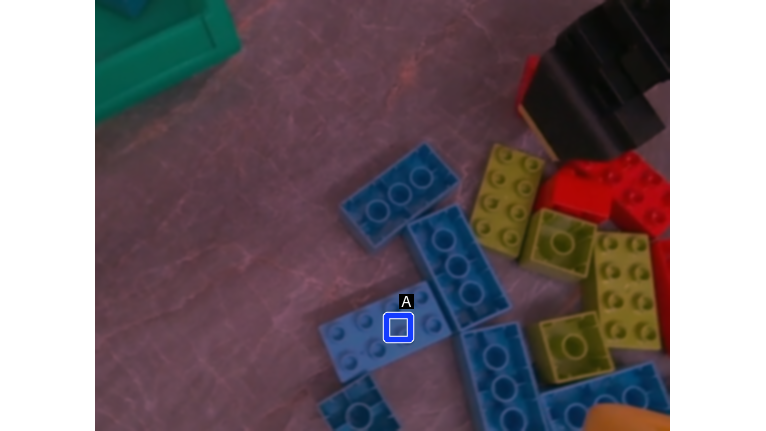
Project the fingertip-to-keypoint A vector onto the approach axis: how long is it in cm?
17.2 centimeters

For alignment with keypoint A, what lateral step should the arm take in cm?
3.9 centimeters to the right

